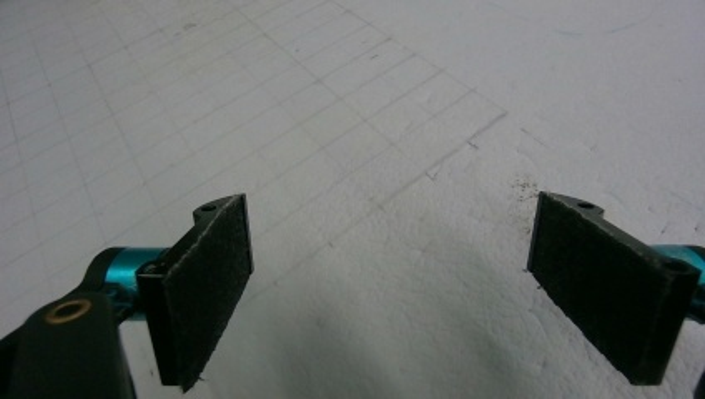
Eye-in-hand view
Q: Between the surface at (303, 185) and the surface at (506, 123), how far is it? No need to be exact.
A: ~90 millimetres
Q: Can you tell me whether the surface at (303, 185) or the surface at (258, 374) is closer to the camera?
A: The surface at (258, 374)
Q: What's the distance to the surface at (506, 123) from the camera position? No need to be exact.
A: ~154 millimetres
Q: Quick one: depth of the surface at (396, 258)? No need to be exact.
A: ~127 millimetres
Q: what depth is the surface at (221, 45) at
No need to be exact.
A: ~214 millimetres
Q: Which has the lower depth value, the surface at (564, 298) or the surface at (664, 57)?
A: The surface at (564, 298)
